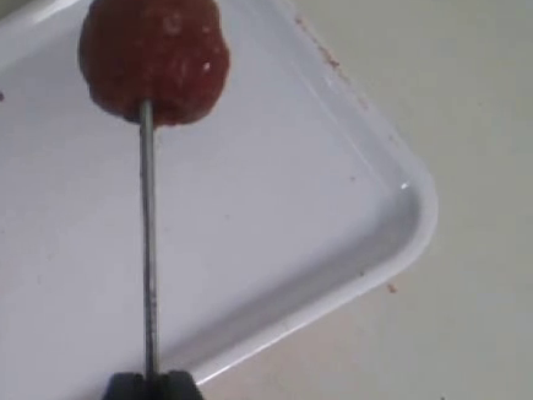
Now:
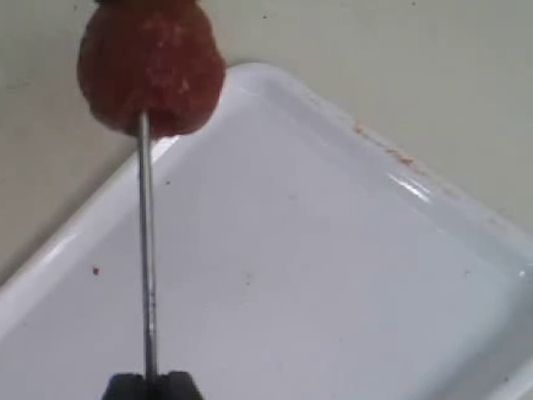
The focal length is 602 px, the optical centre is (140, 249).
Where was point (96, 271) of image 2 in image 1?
[0, 97]
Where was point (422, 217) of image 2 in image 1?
[330, 119]
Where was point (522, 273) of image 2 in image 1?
[404, 185]
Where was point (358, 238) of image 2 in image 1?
[269, 125]
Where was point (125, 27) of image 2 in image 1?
moved
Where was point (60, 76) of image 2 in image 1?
out of view
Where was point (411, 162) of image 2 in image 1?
[337, 65]
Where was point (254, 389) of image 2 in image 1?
[138, 244]
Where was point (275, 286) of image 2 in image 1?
[181, 153]
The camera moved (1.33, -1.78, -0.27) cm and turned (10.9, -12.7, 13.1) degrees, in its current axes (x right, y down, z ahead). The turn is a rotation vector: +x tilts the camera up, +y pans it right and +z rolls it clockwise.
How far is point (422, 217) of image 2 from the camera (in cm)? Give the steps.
In image 1: (330, 119)
Lens distortion: small
Corrected for the turn = (330, 119) rotated by (-10.9, 12.7, -13.1) degrees = (456, 171)
Disparity in y = 171 - 217 = -46 px
Pixels from centre = 171 - 249 = -78 px
Depth = (focal length × move down - pixels from centre × move ahead) / disparity = (602 × (-1.78) - (-78) × (-0.27)) / (-46) = (-1071.56 - 21.06) / (-46) = -1092.62 / (-46) = 23.8 cm
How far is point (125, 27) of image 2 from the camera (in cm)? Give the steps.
In image 1: it moved, so can't triangulate
Depth by eye ≈ 10.4 cm
